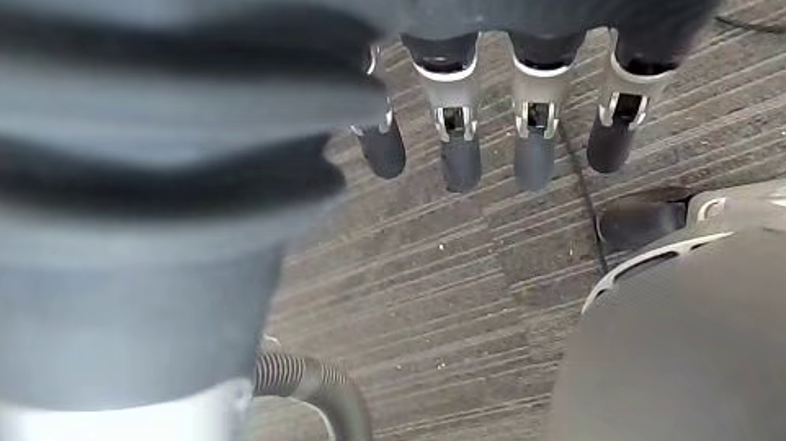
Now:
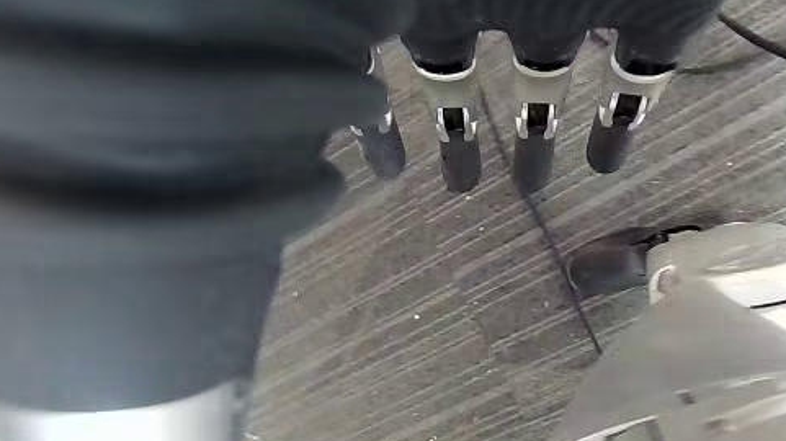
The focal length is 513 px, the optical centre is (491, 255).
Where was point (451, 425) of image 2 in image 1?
[460, 356]
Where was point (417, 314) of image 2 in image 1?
[442, 244]
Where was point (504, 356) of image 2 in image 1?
[522, 298]
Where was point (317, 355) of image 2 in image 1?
[342, 271]
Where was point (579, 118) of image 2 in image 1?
hidden
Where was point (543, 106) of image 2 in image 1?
on the gripper
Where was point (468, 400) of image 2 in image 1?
[480, 335]
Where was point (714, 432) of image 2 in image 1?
moved
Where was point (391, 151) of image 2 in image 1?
on the gripper
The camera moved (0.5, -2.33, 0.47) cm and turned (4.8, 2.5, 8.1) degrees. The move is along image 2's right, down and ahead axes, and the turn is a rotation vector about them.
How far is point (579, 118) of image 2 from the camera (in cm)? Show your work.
In image 1: hidden, so can't triangulate
Depth by eye ≈ 58.0 cm
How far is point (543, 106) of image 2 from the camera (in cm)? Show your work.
In image 1: it moves with the camera, so can't triangulate
Depth by eye ≈ 18.2 cm
